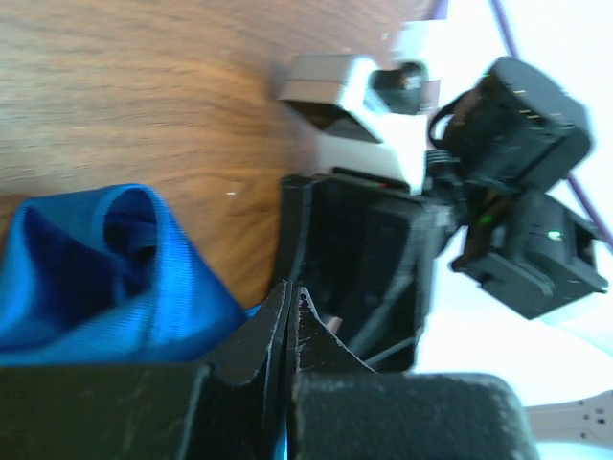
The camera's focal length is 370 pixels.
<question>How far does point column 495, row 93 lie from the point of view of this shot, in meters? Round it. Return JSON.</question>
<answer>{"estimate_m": 0.19}</answer>
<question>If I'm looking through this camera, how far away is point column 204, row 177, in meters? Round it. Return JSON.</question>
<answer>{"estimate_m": 0.15}</answer>
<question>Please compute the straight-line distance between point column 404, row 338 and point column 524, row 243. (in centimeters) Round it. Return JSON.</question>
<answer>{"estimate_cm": 10}</answer>
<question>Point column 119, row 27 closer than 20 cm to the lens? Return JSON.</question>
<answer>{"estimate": true}</answer>
